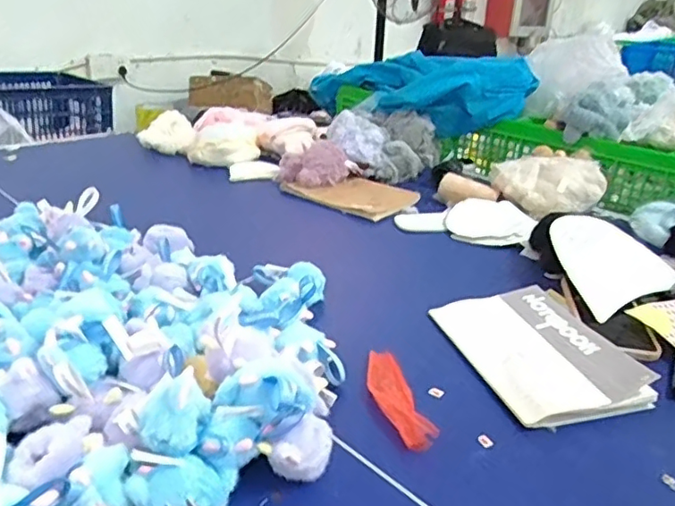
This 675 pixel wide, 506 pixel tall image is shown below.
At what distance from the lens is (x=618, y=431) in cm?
51.4

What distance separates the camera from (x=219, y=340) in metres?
0.476

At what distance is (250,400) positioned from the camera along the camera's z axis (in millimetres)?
446

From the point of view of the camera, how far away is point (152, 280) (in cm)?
63.7

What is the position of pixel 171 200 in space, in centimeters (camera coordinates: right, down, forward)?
(-29.0, -9.1, 102.7)

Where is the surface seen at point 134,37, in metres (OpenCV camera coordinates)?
(-0.798, -0.846, 2.318)

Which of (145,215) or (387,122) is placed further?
(387,122)

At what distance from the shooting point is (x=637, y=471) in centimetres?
47.3

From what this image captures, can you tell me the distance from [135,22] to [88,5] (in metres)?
0.172

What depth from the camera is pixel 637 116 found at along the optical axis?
1033 mm

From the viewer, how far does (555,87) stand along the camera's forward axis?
1162mm

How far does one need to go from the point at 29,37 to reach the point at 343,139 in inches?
64.87

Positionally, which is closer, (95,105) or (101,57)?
(95,105)

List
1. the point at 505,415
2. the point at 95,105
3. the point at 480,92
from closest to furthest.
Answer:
the point at 505,415
the point at 480,92
the point at 95,105

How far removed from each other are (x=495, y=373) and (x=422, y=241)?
319 mm

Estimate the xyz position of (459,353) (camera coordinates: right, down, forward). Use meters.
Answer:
(0.125, 0.103, 0.603)

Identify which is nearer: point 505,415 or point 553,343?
point 505,415

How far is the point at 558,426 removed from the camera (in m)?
0.512

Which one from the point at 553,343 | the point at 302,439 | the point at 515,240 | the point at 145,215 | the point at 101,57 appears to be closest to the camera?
the point at 302,439

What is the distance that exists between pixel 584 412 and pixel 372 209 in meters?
0.498

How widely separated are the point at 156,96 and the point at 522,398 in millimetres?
2083

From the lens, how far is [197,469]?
40.7 centimetres

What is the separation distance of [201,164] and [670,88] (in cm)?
87.7
